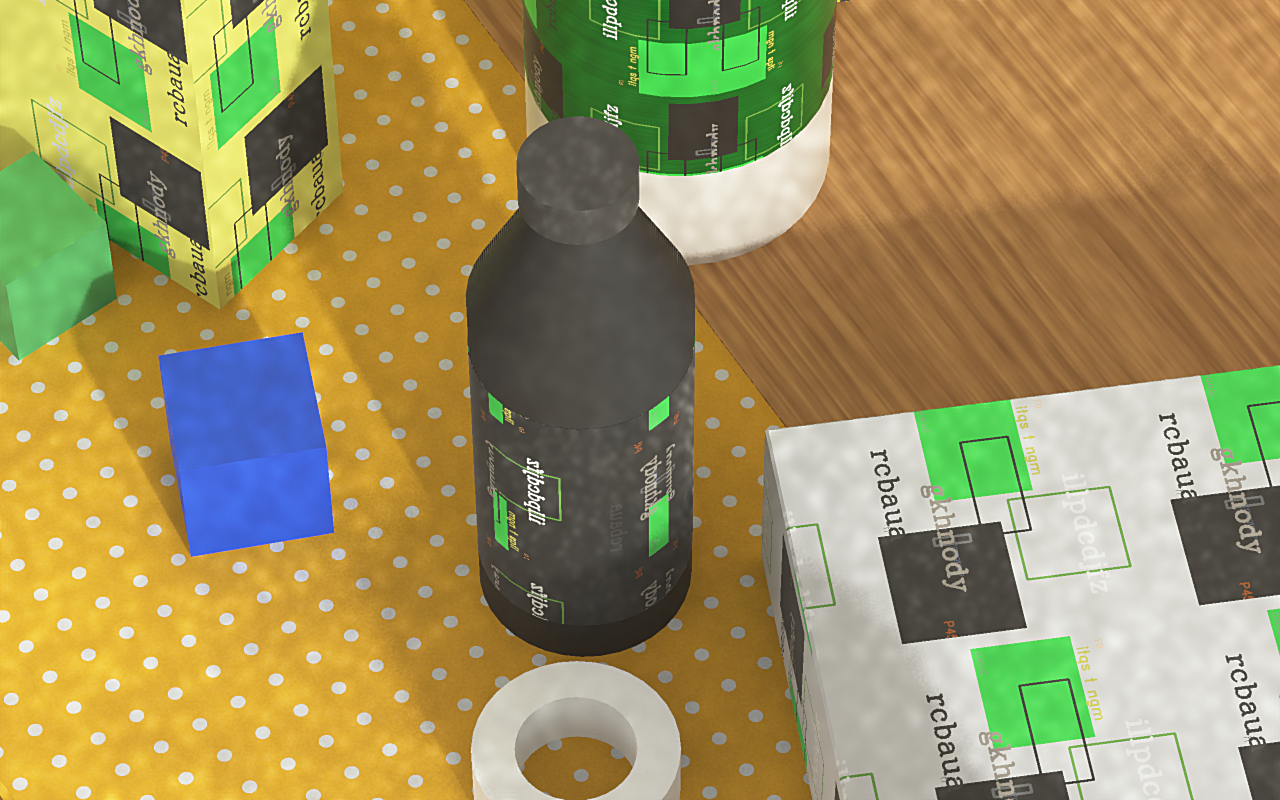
Work out how far point (595, 545) is from the camera's viewpoint. I need it in feet.
Approx. 4.1ft
Tell me how far it is between the bottle located at (582, 401) and point (595, 545). I need it in feet.
Approx. 0.2ft
How far does the bottle located at (582, 401) lie from the point of view of this shot? I need it in feet.
Approx. 3.9ft
So is point (1236, 583) further from the camera than 1.7ft, would you say? Answer yes or no.
Yes
Let me check the distance from point (285, 542) to the cube located at (48, 257). I need it in feet.
Approx. 0.3ft
how far away is the cube located at (48, 257) from the camera in this shot
I need it in feet.
Approx. 4.3ft
Quick one: depth of point (925, 72)? I need it in feet.
Approx. 4.6ft
What depth does the camera see point (858, 420) at? I need it in feet.
Approx. 4.1ft
